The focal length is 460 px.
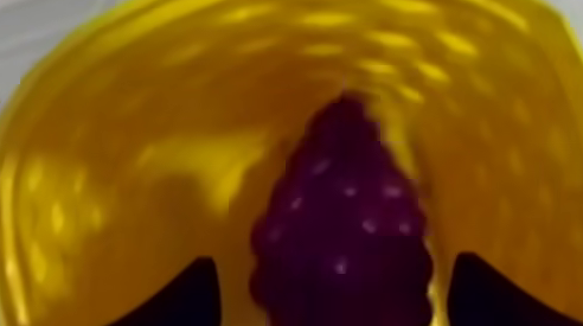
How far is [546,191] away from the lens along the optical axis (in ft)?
0.449

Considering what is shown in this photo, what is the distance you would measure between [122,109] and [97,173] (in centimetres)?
2.9

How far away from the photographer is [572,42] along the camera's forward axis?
110 mm

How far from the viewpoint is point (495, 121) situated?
155mm

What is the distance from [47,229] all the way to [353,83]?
14.1cm

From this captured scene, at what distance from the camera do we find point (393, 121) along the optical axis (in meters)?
0.216

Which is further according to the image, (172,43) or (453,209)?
(453,209)

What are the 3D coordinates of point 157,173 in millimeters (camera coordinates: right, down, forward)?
(-63, 5, 208)

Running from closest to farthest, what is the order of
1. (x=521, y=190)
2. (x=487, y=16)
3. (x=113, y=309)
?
(x=487, y=16), (x=521, y=190), (x=113, y=309)

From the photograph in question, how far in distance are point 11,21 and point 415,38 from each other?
10.28 inches

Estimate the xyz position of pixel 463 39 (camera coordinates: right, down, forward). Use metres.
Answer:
(0.059, -0.043, 0.147)

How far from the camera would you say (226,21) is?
14.7 centimetres

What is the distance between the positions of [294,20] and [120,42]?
60mm

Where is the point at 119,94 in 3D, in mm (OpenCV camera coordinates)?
(-63, -25, 157)

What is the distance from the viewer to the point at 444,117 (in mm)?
187

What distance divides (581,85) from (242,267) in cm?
16.9

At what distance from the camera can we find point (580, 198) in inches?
4.75

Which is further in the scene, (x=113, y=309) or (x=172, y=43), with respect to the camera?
(x=113, y=309)

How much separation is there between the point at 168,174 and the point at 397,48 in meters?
0.119

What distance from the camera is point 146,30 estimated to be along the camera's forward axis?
0.447 ft

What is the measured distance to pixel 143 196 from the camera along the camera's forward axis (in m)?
0.205

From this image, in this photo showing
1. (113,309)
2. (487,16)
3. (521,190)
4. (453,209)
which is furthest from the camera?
(453,209)

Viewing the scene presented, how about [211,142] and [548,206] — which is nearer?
[548,206]
